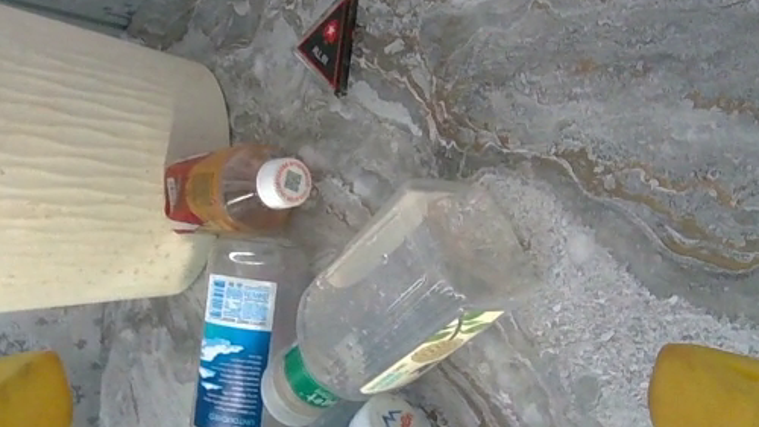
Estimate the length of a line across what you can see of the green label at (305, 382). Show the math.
Actual size ≈ 3.2 cm
Endpoints: (285, 357), (325, 407)
Apparent size = √((325 − 285)² + (407 − 357)²) = 64 px
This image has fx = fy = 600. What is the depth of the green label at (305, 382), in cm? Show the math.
Depth = focal length × actual size ÷ apparent size = 600 × 3.2 ÷ 64 = 30.0 cm
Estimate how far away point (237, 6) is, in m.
0.512
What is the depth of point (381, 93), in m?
0.346
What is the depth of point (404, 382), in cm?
26.9
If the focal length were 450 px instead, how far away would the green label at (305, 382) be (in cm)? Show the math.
Depth = focal length × actual size ÷ apparent size = 450 × 3.2 ÷ 64 = 22.5 cm
